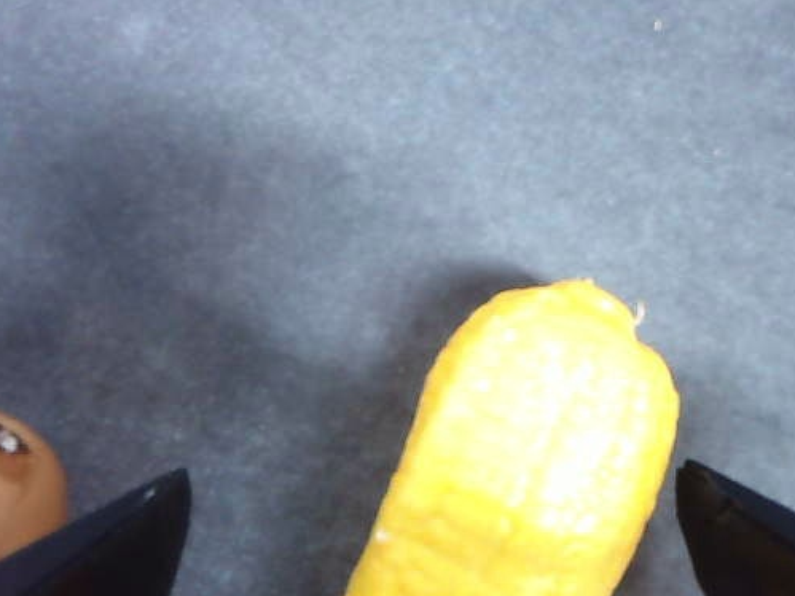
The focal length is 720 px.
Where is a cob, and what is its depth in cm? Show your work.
Position in the image: (512, 502)
Opposite edges: (390, 481), (622, 577)
Span in the image = sqrt((622 - 390)**2 + (577 - 481)**2) = 251 px
Real span ~ 3.9 cm
Distance from the camera = focal length * real span / span in the image = 720 * 3.9 / 251 = 11.2 cm
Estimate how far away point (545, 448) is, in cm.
10.7
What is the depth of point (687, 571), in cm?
14.3
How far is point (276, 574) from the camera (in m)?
0.155
